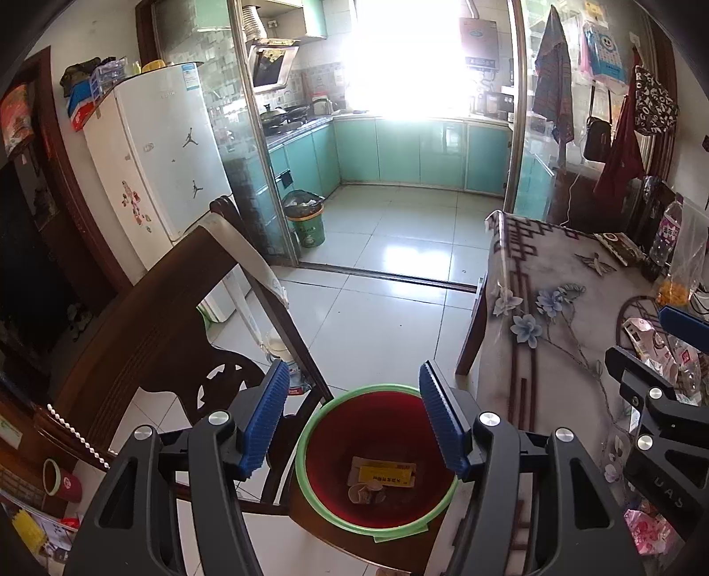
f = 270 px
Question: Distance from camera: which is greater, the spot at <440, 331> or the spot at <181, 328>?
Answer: My answer is the spot at <440, 331>.

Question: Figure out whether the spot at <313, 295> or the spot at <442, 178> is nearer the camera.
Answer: Going with the spot at <313, 295>.

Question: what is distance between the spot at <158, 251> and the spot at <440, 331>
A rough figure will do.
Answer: Looks like 1.5 m.

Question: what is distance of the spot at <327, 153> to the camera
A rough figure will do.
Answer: Roughly 2.3 m from the viewpoint.

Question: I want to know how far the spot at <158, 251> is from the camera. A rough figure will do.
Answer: It's 1.2 m away.

